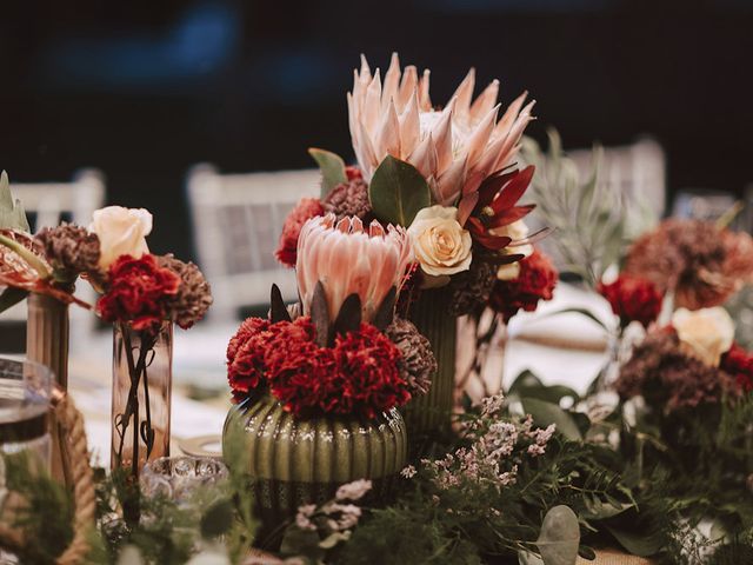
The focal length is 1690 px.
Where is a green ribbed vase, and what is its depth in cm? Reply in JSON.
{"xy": [314, 456], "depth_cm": 135.1}
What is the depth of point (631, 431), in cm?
168.7
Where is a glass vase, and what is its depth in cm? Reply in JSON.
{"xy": [52, 357], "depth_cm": 136.9}
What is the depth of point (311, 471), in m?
1.351
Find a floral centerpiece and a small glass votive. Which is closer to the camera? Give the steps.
Floral centerpiece: pixel (432, 199), depth ≈ 151.5 cm
Small glass votive: pixel (180, 476), depth ≈ 130.3 cm
Compare the depths: 130.3 < 151.5
Closer to the camera: small glass votive
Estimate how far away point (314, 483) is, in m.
1.353
